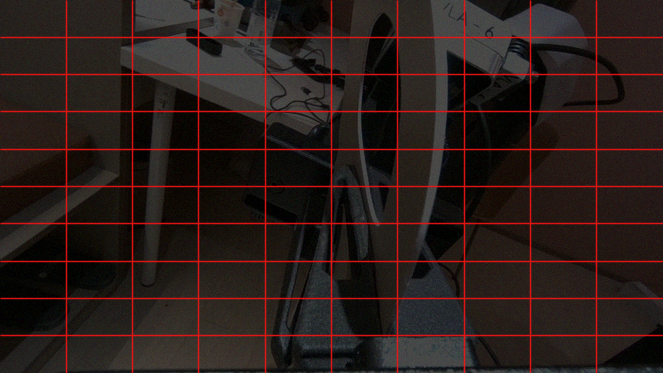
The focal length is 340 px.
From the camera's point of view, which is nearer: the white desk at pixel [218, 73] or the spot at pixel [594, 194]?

white desk at pixel [218, 73]

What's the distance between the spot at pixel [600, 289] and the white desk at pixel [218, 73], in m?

2.77

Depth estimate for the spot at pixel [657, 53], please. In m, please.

1.50

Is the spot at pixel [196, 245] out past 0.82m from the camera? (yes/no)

yes

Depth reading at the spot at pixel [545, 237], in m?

2.17

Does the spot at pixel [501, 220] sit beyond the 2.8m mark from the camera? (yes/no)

no

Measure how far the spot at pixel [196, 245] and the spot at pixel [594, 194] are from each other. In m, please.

2.18

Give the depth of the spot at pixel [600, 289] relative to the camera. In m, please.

2.26

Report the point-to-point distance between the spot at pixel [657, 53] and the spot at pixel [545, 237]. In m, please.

1.14

